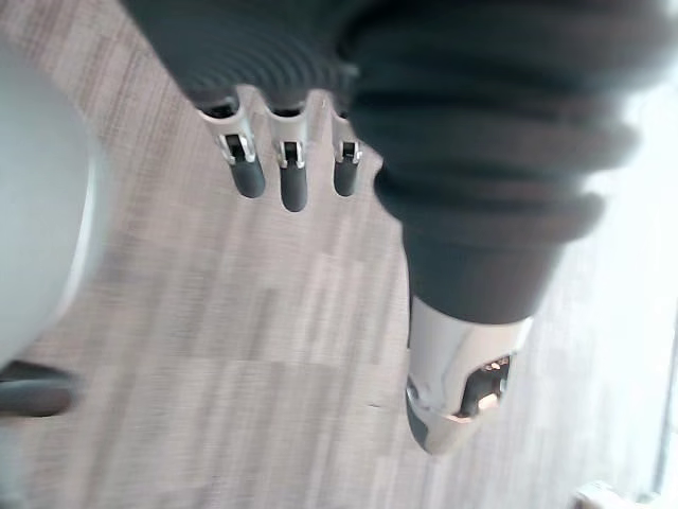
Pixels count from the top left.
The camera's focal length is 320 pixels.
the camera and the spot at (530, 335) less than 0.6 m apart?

no

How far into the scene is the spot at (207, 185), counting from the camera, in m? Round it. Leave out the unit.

0.57

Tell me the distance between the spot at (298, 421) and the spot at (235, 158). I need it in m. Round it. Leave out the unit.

0.67

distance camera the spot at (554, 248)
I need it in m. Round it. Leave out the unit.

0.07

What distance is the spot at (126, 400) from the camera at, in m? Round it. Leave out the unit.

0.51

